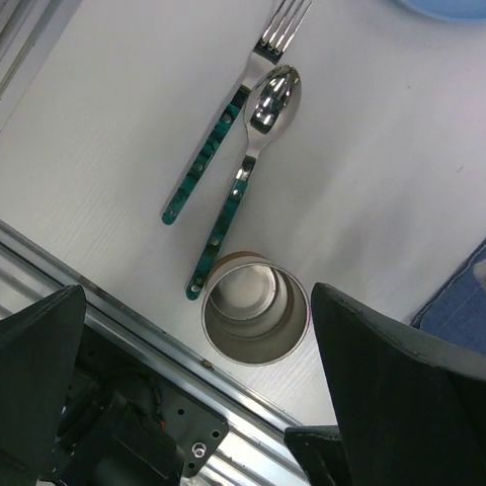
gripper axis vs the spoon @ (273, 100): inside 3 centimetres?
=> no
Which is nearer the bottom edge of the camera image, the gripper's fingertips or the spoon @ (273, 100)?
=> The gripper's fingertips are closer to the bottom edge than the spoon @ (273, 100).
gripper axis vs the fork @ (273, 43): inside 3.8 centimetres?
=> no
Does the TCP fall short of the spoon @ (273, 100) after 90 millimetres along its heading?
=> yes
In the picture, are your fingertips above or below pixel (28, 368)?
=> The fingertips appear above pixel (28, 368) in the picture.
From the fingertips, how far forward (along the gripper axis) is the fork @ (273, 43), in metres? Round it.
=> Looks like 0.26 metres.
